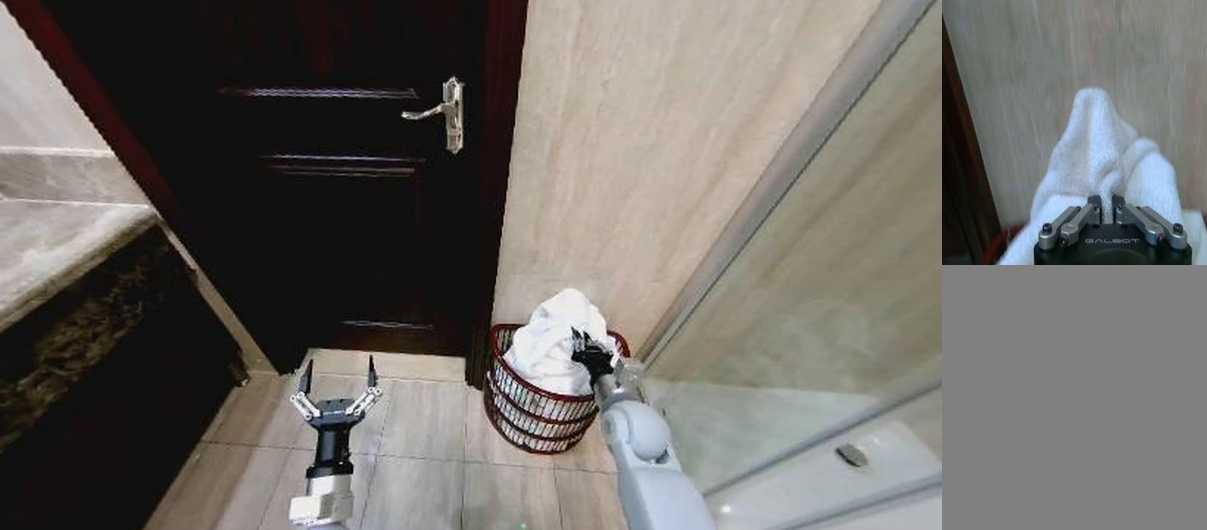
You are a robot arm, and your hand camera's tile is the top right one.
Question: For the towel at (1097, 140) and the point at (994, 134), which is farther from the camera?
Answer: The point at (994, 134).

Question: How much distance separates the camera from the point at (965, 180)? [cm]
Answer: About 35.4 cm.

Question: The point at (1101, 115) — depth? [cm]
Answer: About 23.7 cm.

